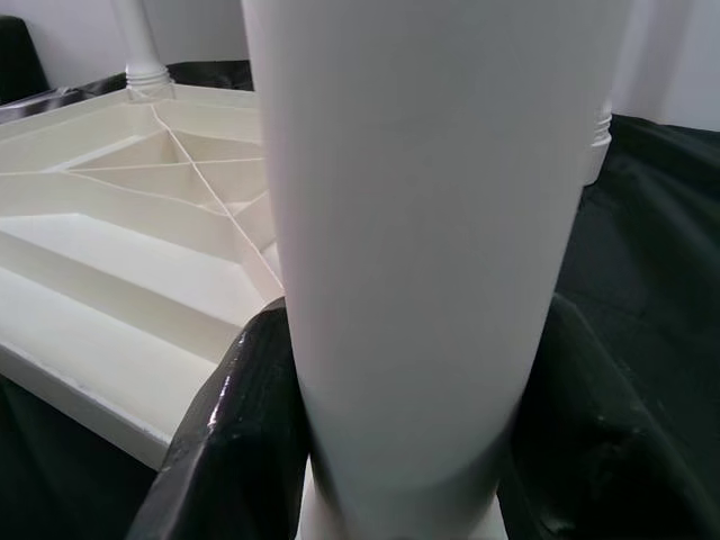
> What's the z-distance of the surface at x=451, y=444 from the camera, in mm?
60 mm
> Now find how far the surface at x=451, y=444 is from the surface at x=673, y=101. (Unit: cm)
52.3 cm
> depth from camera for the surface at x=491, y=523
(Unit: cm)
7.7 cm
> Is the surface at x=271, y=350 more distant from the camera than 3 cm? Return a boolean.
True
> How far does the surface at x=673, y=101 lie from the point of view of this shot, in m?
0.451 m
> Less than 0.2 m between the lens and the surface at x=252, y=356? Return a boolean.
True
